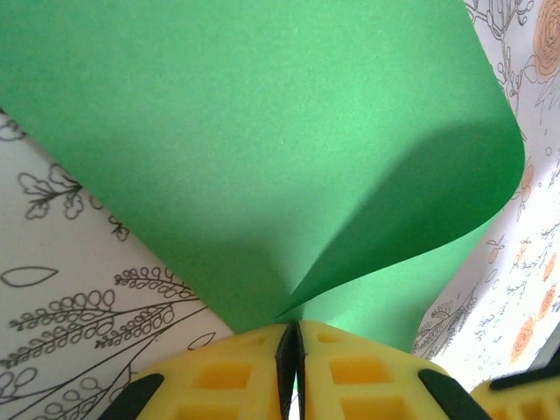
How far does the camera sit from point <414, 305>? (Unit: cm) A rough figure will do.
13

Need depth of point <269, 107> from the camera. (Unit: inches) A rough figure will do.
3

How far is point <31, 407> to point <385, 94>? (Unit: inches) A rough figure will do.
4

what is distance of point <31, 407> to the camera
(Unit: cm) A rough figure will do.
6

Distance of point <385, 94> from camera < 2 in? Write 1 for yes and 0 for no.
0

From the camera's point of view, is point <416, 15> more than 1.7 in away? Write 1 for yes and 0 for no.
1

